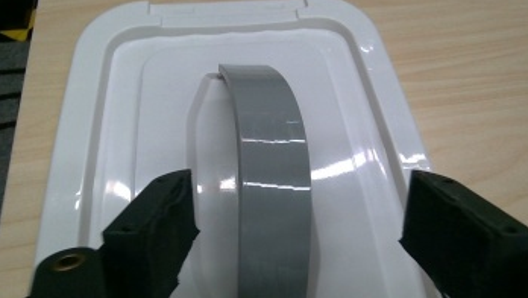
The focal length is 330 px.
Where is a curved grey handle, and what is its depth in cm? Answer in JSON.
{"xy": [275, 180], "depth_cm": 10.8}
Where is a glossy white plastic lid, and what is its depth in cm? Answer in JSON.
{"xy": [154, 47], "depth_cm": 18.8}
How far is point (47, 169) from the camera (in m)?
0.155
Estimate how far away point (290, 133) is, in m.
0.115
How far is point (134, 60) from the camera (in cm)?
18.4
